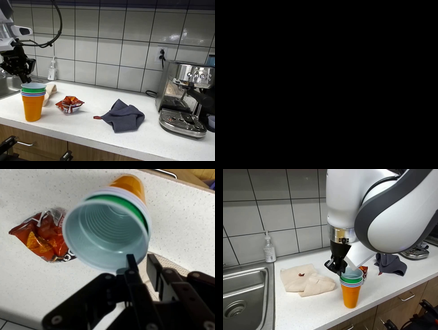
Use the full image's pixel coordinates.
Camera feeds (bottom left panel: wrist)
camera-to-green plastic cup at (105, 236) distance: 22.3 cm
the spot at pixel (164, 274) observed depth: 12.4 cm
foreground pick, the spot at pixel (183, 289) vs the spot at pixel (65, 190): the spot at pixel (183, 289)
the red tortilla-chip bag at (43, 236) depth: 29.4 cm
